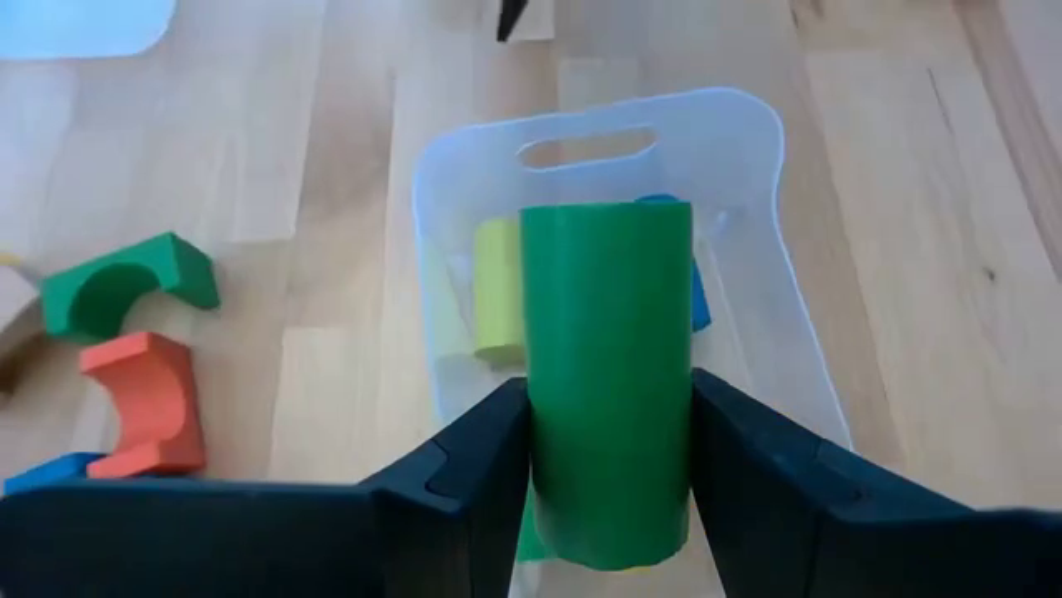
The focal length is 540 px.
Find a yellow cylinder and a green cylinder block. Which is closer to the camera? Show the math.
Yellow cylinder: at (495, 254), depth ≈ 23.8 cm
Green cylinder block: at (606, 249), depth ≈ 8.1 cm
Depths: 8.1 < 23.8
Answer: green cylinder block
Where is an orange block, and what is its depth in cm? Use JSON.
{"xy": [138, 364], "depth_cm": 23.4}
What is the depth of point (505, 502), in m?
0.074
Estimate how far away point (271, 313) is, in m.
0.264
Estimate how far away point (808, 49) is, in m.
0.305
